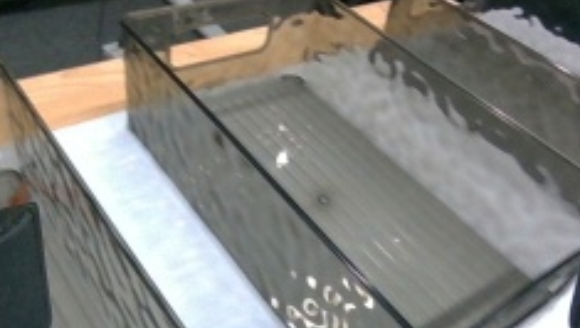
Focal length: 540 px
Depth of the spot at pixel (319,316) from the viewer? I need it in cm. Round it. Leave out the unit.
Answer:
24
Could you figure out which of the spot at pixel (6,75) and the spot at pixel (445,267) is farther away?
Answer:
spot at pixel (445,267)
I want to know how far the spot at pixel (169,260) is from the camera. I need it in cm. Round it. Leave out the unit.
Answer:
29
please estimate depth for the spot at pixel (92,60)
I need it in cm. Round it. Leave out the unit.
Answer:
155
